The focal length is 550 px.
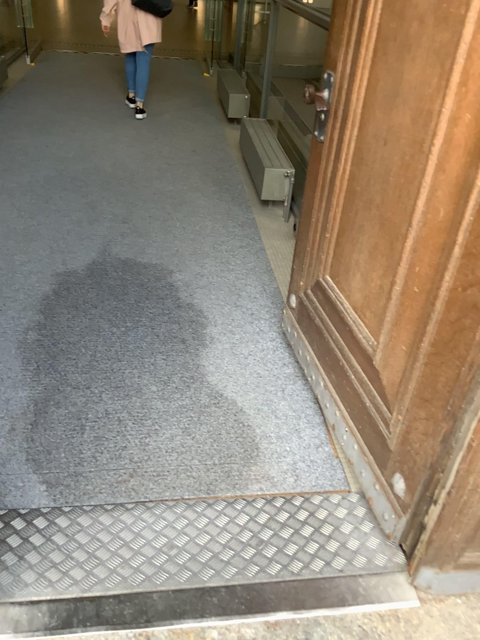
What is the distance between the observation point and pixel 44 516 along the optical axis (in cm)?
163

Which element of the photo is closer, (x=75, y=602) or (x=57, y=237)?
(x=75, y=602)

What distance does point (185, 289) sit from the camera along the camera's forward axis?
9.12 feet

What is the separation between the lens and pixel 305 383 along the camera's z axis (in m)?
2.23

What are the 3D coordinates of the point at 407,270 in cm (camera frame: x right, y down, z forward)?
(42, -12, 139)

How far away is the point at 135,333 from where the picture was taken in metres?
2.44

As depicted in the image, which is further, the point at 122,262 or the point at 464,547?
the point at 122,262

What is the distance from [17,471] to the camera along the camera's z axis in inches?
69.6

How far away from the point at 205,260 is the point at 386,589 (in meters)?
1.96

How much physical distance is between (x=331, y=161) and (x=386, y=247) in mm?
425

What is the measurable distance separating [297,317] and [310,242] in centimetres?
36

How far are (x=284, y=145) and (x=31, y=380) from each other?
2600mm

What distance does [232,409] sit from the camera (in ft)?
6.88

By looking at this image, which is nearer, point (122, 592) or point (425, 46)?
point (425, 46)

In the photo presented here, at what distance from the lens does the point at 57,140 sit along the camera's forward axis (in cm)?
450

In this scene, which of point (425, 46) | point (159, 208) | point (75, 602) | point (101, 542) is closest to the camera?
point (425, 46)

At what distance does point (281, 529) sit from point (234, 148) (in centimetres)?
374

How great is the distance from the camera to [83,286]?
2713 mm

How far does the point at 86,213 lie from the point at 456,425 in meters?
2.74

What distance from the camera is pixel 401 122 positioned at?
4.55 ft

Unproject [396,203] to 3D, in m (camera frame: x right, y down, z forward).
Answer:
(0.41, -0.30, 1.44)

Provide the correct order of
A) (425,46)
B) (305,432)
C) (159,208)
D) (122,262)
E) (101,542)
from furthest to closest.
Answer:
(159,208)
(122,262)
(305,432)
(101,542)
(425,46)

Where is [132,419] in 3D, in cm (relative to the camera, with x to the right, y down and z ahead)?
(-39, 36, 201)
